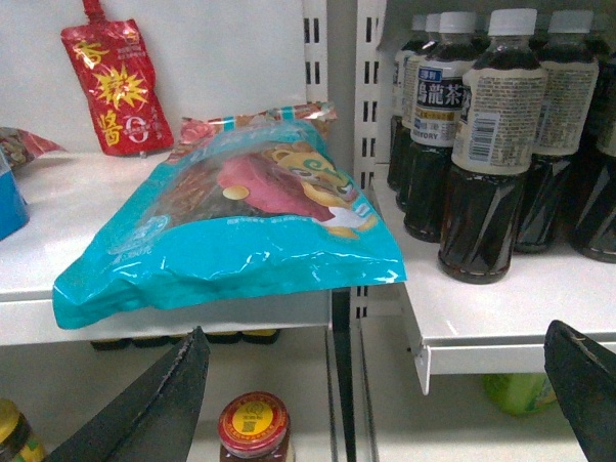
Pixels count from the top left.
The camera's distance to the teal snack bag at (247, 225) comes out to 26 centimetres.
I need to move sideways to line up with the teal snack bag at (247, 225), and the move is 6 centimetres to the left.
